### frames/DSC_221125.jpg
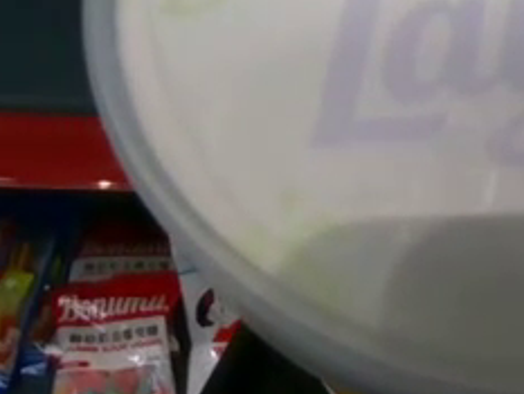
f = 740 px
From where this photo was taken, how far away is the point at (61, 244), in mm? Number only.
894
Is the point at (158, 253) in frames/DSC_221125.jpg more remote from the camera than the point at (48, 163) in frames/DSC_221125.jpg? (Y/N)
Y
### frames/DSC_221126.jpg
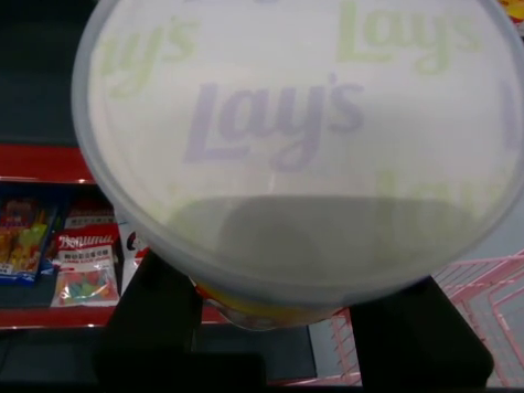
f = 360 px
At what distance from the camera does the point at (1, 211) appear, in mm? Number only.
750
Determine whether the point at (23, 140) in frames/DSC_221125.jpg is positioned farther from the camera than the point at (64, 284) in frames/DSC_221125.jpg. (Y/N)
N
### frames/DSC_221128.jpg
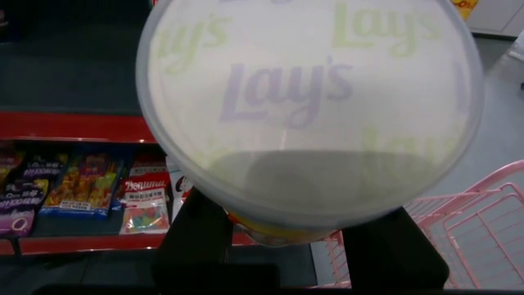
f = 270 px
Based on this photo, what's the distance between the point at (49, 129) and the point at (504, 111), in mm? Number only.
2601
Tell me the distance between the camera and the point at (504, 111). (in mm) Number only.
1944
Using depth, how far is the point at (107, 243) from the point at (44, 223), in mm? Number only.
166
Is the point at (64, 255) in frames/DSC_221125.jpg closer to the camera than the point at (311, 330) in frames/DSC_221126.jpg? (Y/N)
Y
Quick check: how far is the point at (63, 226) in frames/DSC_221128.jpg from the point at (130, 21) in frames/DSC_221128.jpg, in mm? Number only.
543
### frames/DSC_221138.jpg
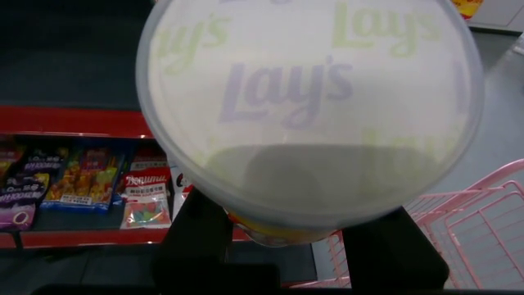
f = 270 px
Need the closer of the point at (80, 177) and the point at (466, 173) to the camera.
point at (80, 177)
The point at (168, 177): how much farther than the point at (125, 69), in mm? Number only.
309
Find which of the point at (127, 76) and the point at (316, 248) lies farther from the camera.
point at (316, 248)
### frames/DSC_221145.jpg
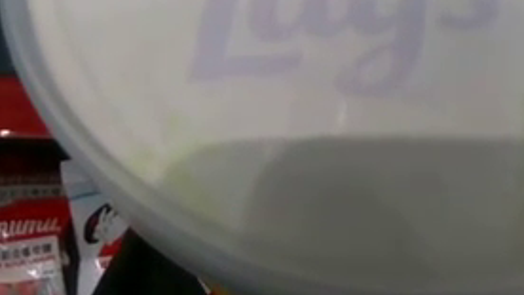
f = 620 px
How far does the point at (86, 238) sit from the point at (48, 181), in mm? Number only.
111
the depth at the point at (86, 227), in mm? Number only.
785
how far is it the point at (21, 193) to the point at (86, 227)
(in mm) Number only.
108
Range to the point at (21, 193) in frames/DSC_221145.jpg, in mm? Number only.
822
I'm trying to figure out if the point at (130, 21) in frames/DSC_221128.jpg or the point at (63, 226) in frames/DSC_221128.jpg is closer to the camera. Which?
point at (130, 21) in frames/DSC_221128.jpg
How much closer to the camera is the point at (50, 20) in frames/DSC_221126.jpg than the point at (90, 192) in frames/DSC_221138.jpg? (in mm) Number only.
163
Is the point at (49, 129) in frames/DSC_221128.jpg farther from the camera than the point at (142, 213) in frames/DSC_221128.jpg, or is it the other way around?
point at (142, 213) in frames/DSC_221128.jpg
